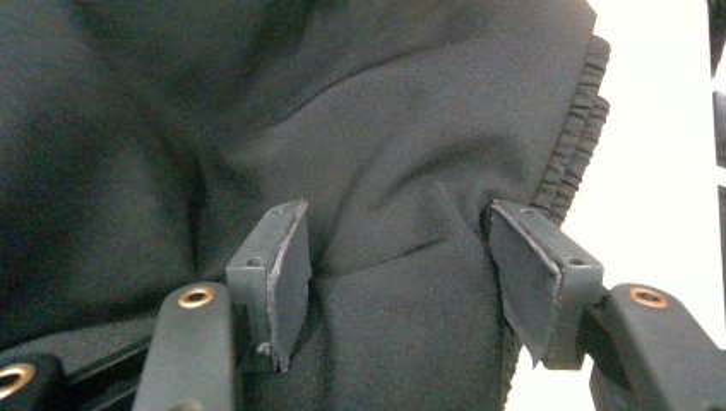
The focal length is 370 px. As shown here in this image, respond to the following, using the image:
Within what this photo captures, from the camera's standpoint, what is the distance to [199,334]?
6.1 cm

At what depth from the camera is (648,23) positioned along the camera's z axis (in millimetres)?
211

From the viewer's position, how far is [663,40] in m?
0.204

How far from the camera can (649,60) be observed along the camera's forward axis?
0.195 meters

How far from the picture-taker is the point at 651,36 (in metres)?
0.205

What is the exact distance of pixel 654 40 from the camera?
20.4cm

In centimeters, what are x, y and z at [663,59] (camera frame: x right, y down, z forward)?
(16.0, -7.8, 19.7)

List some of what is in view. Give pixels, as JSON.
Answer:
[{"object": "ribbed cuff", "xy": [569, 146]}]

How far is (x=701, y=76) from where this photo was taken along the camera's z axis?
7.52 inches

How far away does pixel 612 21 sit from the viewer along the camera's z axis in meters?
0.209

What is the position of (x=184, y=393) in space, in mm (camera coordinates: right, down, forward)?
(-25, 26, 51)
